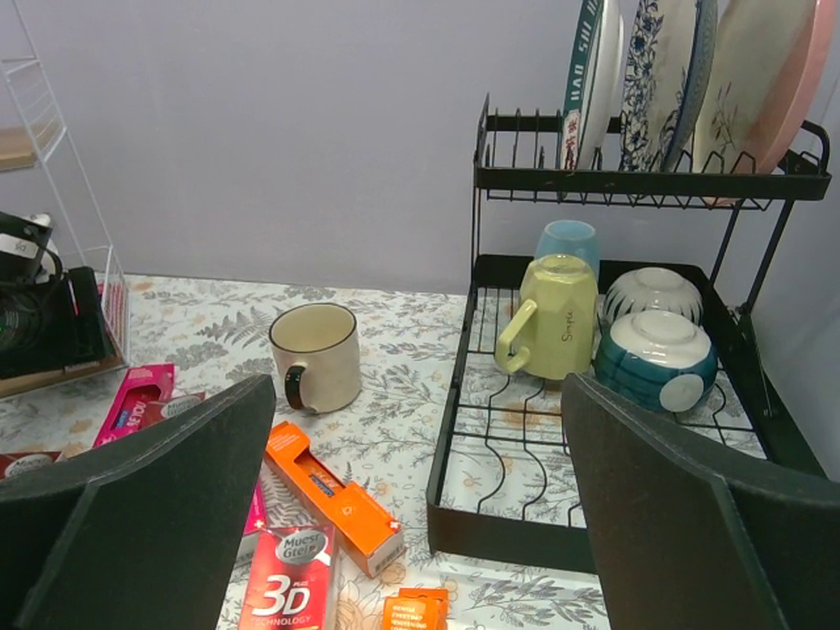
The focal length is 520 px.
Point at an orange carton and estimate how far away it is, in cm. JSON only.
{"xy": [418, 609], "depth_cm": 34.3}
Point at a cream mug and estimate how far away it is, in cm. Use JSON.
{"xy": [313, 337], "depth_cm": 55.2}
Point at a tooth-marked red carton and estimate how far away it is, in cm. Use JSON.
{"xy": [293, 584], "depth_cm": 34.8}
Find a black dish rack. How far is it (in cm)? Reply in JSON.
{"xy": [482, 423], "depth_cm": 51.2}
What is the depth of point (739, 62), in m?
0.456
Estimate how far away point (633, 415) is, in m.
0.107
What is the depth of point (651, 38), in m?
0.498
